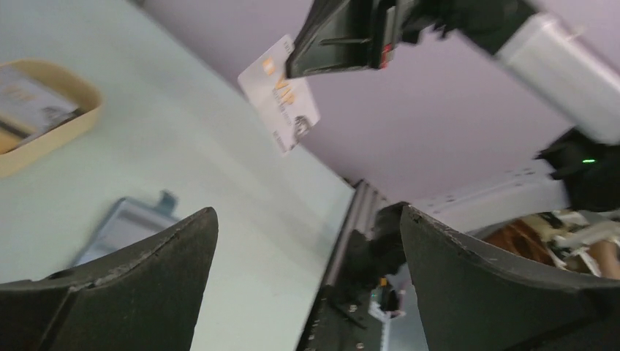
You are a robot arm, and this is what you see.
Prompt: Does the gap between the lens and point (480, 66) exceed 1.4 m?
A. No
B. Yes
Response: A

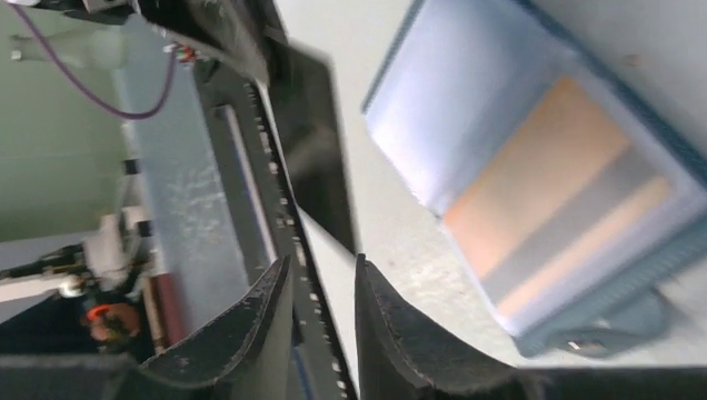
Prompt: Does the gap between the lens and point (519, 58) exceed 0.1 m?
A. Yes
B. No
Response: A

